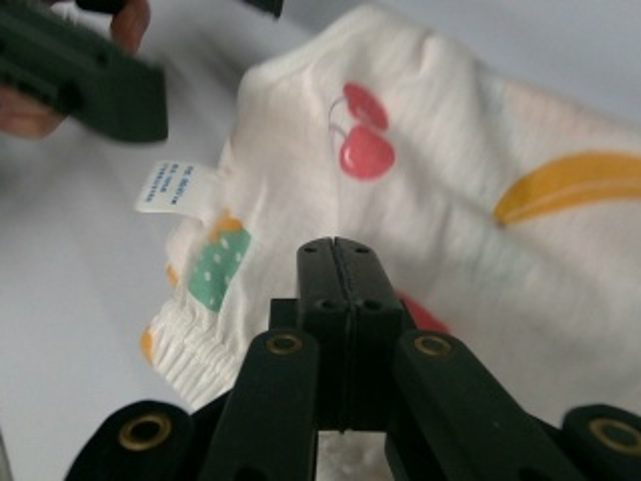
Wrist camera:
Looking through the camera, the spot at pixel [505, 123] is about 12.5 cm away.
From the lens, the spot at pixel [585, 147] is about 11.8 cm away.
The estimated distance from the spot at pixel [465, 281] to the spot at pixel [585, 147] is 5.2 cm.
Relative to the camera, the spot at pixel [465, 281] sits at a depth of 10.1 cm.
